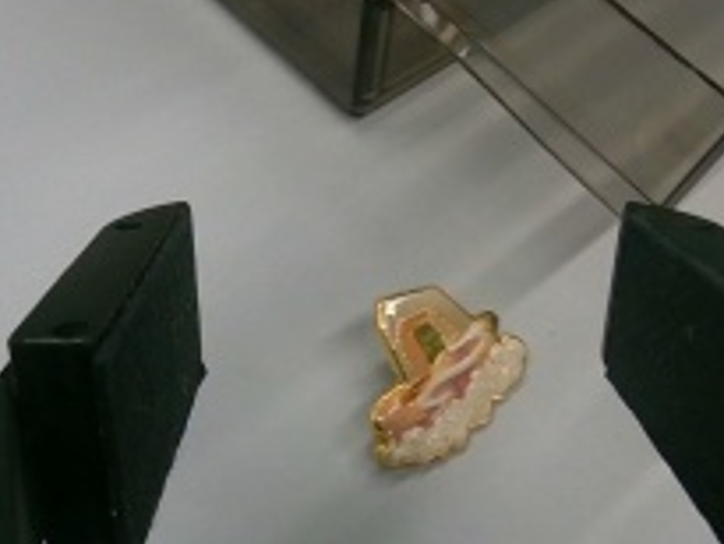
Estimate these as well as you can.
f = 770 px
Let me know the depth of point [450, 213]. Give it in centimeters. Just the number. 17.8
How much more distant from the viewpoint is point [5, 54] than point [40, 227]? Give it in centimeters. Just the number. 2.7
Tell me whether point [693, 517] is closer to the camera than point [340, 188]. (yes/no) yes
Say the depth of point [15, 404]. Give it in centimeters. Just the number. 7.2
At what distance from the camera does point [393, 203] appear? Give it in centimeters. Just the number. 17.9
